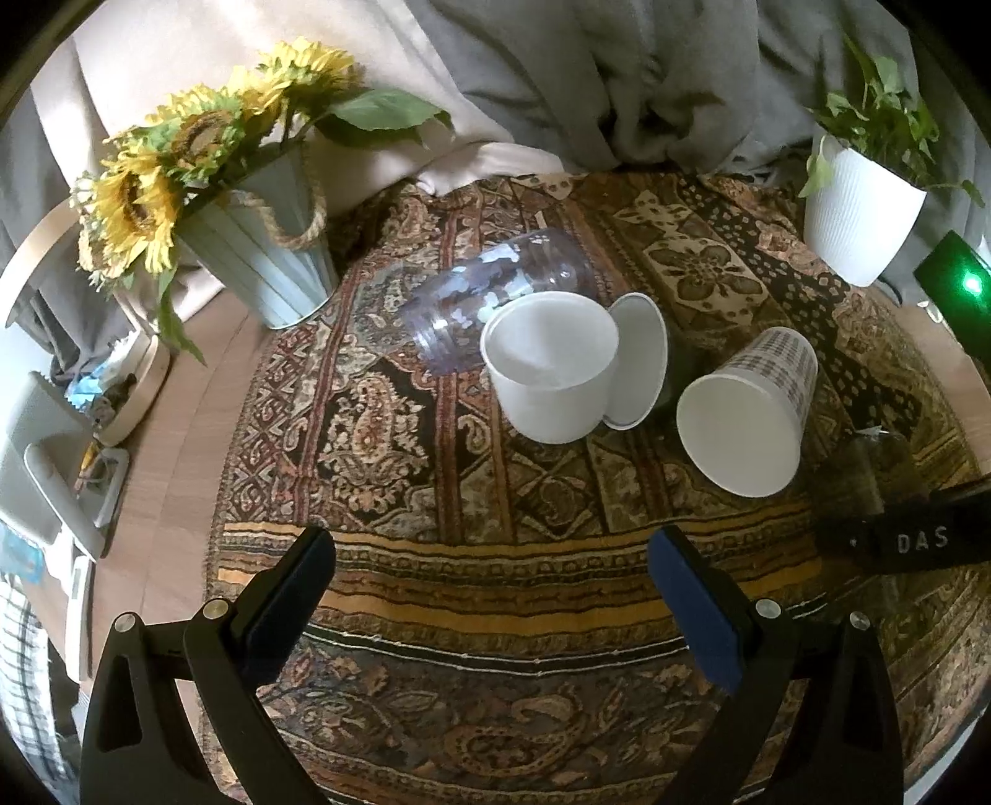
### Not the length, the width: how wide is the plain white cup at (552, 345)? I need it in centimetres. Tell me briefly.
6.4 centimeters

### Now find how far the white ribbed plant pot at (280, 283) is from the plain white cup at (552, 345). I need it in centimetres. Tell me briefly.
About 27.1 centimeters apart.

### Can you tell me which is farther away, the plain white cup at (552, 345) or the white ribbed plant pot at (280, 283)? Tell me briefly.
That would be the white ribbed plant pot.

